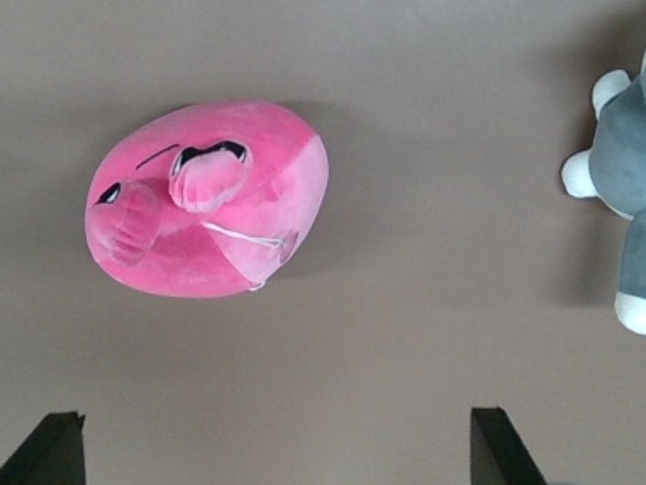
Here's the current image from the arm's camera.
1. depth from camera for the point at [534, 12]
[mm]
approx. 525 mm
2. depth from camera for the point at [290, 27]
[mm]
approx. 529 mm
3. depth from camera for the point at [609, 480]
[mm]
approx. 674 mm
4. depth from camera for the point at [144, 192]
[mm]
approx. 408 mm
